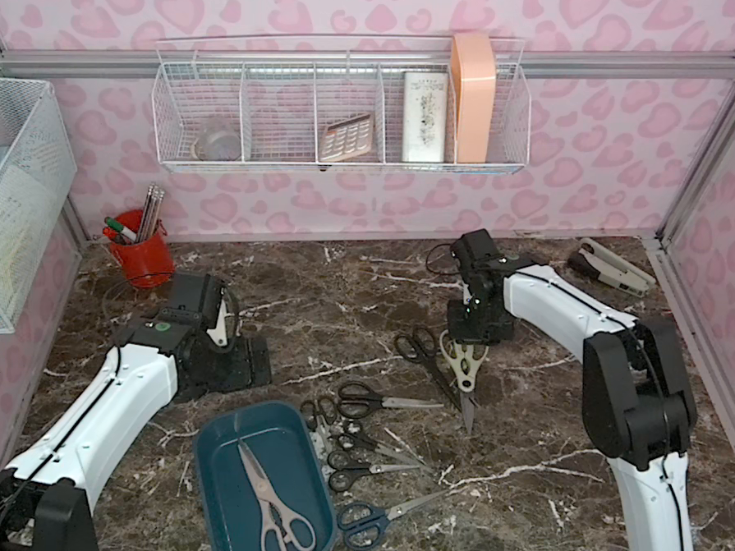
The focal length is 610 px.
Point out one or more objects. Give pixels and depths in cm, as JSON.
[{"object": "black scissors", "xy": [421, 346], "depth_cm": 106.1}, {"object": "pink handled scissors", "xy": [284, 531], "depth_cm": 85.4}, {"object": "white paper in basket", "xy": [11, 221], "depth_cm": 87.0}, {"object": "teal plastic storage box", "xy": [286, 438], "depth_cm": 94.2}, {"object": "blue handled scissors", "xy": [362, 524], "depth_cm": 86.7}, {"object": "black white stapler", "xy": [600, 262], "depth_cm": 116.0}]
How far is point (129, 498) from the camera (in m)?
0.90
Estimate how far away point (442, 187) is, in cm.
118.7
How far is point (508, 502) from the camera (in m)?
0.89
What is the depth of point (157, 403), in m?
0.59
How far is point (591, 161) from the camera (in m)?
1.14
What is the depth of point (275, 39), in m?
0.97
